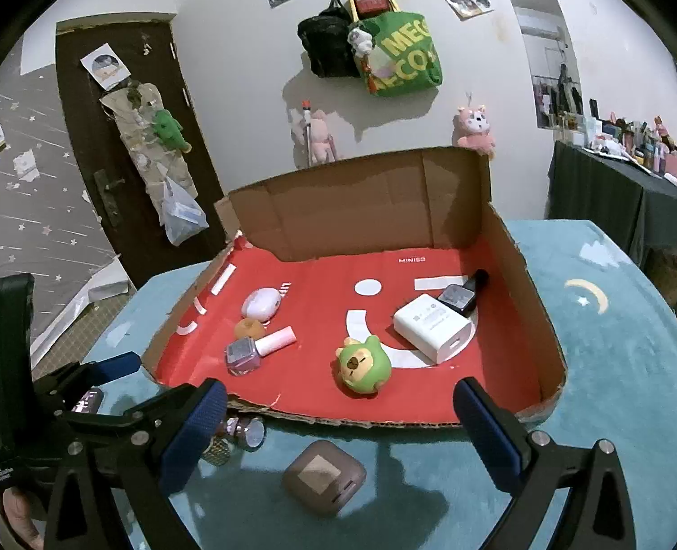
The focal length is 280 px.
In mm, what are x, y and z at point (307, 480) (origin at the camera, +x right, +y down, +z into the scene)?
(-21, 134, 144)

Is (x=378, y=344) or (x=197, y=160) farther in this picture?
(x=197, y=160)

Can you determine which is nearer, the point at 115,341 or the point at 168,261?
the point at 115,341

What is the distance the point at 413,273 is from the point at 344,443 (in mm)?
218

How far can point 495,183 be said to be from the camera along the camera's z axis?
1.136m

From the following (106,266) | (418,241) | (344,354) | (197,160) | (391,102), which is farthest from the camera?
(197,160)

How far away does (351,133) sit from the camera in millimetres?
1193

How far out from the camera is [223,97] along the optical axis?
1.178 metres

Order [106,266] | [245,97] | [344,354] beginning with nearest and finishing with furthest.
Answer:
[344,354] < [106,266] < [245,97]

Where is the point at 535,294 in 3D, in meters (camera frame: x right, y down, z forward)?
(0.137, 0.011, 0.156)

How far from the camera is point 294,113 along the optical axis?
1184 millimetres

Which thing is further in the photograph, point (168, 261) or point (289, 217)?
point (168, 261)

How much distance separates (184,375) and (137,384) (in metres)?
0.111

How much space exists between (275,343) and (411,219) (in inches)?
9.00

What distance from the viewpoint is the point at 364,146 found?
1.219 meters

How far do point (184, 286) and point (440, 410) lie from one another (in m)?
0.496

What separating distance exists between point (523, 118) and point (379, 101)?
2.231ft

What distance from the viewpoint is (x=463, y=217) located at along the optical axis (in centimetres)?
32.4

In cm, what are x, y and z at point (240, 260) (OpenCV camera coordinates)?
(-14.8, -2.3, 39.7)

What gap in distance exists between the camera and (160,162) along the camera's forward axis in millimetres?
1026

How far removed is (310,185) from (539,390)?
338 mm

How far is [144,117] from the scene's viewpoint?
89.8 cm

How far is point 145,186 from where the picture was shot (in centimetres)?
99.4
